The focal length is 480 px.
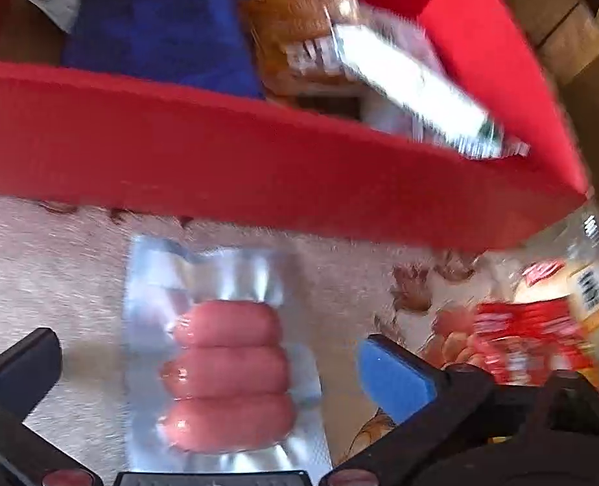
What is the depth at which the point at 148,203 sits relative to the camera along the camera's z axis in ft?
0.548

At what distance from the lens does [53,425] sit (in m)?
0.133

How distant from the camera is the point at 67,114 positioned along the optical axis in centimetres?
11.6

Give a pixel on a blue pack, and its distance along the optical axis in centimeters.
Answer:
(163, 30), 16.1 centimeters

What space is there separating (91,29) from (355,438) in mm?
185

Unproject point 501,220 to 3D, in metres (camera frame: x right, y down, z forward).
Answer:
(0.091, -0.009, 0.204)

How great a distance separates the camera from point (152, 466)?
14.0cm

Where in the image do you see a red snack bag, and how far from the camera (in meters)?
(520, 342), 0.164 meters

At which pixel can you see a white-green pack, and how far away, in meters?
[416, 89], 0.157 meters

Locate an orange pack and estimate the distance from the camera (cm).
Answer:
[293, 17], 21.2 cm

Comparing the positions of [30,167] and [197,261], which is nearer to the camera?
[30,167]

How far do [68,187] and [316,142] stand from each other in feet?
0.280

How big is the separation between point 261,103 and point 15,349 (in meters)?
0.093

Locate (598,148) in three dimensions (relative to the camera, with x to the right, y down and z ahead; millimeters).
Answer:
(345, -101, 469)

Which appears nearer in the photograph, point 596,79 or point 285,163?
point 285,163

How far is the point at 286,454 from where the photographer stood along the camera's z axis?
0.522 feet

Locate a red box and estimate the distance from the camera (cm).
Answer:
(149, 160), 14.2 cm

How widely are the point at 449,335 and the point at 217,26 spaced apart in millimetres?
167

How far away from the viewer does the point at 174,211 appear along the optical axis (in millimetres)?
175

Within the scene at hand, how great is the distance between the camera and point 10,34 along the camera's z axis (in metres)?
0.176

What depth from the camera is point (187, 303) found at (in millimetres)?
165
